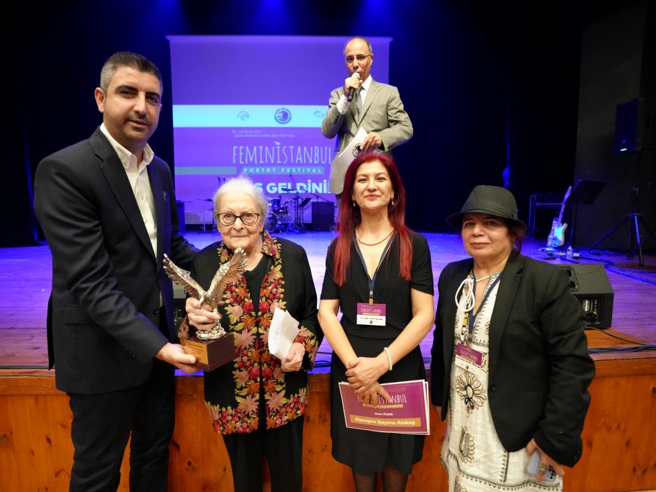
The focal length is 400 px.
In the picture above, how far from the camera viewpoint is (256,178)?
820 centimetres

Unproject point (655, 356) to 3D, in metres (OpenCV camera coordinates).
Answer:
(1.66, 0.56, 2.09)

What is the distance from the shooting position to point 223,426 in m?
1.42

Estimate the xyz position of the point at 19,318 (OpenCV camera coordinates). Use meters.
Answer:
(-2.17, 0.51, 2.77)

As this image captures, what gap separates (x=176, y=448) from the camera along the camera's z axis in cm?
189

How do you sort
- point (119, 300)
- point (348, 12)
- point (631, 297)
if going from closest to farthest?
point (119, 300), point (631, 297), point (348, 12)

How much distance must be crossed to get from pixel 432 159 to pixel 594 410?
6847mm

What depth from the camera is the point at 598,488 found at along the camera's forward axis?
2156 mm

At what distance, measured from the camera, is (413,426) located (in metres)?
1.45

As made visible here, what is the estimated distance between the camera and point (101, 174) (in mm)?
1195

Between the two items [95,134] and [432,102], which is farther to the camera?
[432,102]

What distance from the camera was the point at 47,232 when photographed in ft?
3.86

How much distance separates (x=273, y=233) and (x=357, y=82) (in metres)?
5.87

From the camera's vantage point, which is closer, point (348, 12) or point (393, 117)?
point (393, 117)

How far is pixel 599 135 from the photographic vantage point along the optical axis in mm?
6611

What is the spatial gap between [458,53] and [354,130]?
6525mm

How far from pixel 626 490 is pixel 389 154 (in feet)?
7.19

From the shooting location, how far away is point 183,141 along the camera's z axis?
8.05 m

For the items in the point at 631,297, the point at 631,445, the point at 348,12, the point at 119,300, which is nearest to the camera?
the point at 119,300

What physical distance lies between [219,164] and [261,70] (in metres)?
2.00

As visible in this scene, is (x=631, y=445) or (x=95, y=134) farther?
(x=631, y=445)

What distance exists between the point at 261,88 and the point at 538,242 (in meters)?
5.93

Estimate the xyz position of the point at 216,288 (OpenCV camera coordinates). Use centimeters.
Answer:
(-34, 13, 123)
